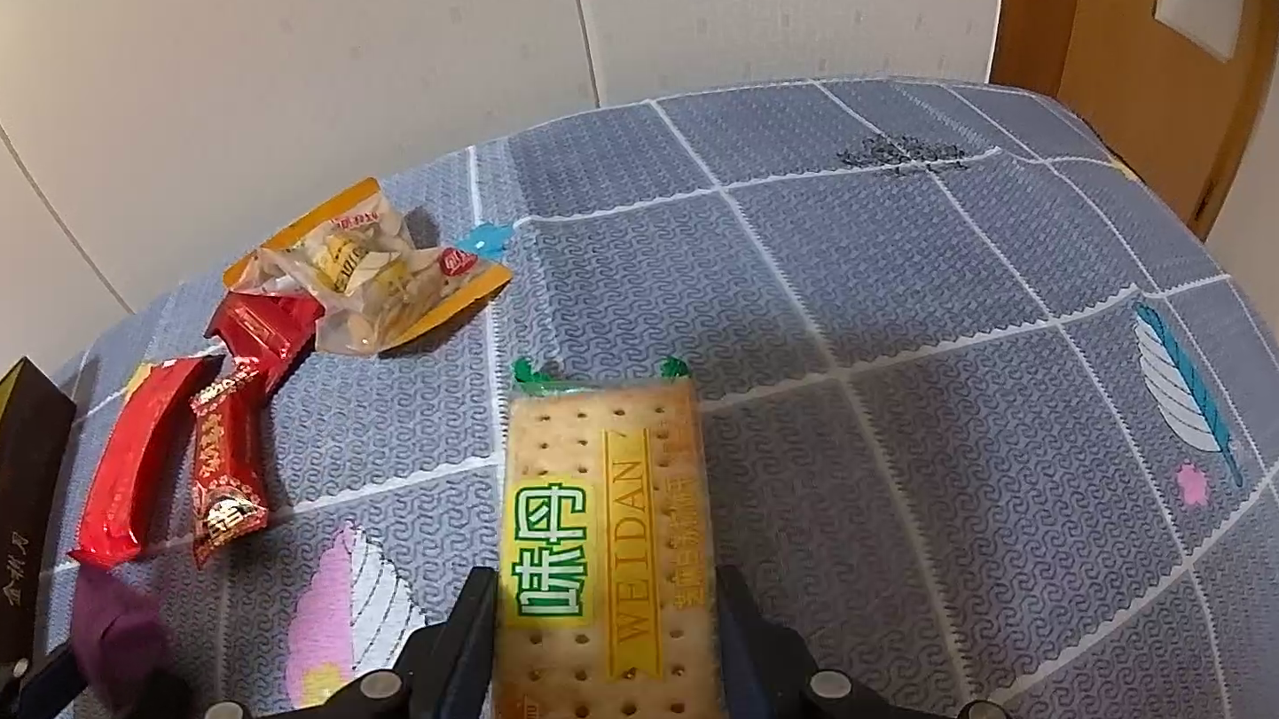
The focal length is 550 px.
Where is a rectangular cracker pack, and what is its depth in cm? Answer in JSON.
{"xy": [608, 660], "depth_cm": 10.3}
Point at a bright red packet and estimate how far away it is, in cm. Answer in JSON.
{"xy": [262, 328], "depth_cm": 19.1}
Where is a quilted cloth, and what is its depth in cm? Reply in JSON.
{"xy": [1012, 448], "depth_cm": 13.2}
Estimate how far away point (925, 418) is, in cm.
14.2
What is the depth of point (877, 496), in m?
0.133
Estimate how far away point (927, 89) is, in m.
0.252
